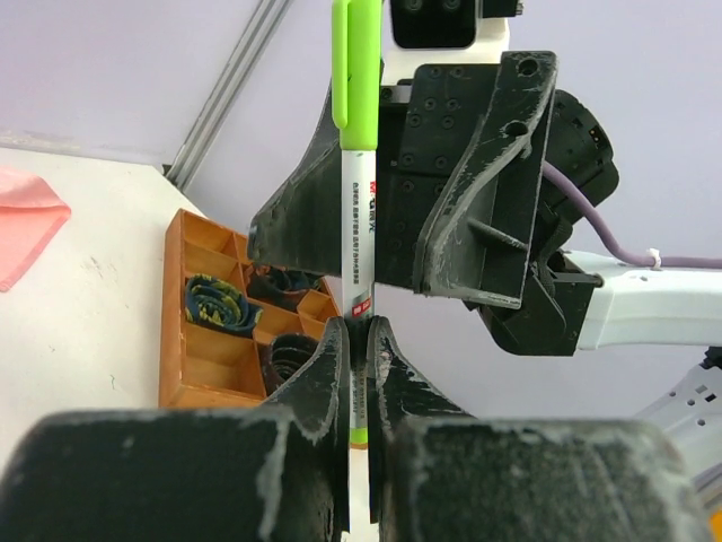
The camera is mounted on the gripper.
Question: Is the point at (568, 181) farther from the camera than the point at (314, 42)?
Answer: no

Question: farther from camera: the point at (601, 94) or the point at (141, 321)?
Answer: the point at (601, 94)

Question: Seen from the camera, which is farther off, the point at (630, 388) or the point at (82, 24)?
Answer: the point at (630, 388)

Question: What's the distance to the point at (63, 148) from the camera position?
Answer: 654 mm

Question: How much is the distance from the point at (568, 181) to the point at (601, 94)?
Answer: 480 mm

